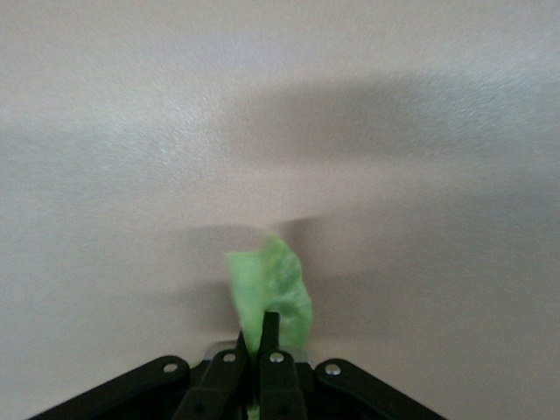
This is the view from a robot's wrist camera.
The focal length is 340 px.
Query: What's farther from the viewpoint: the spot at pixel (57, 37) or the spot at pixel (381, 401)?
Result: The spot at pixel (57, 37) is the more distant one.
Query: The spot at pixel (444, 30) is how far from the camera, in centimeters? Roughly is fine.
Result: Depth: 13 cm.
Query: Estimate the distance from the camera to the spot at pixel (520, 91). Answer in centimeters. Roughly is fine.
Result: Approximately 14 cm.
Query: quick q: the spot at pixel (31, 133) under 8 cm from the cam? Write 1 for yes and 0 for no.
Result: 0
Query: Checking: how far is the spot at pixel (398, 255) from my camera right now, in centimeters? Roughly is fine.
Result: Roughly 16 cm.
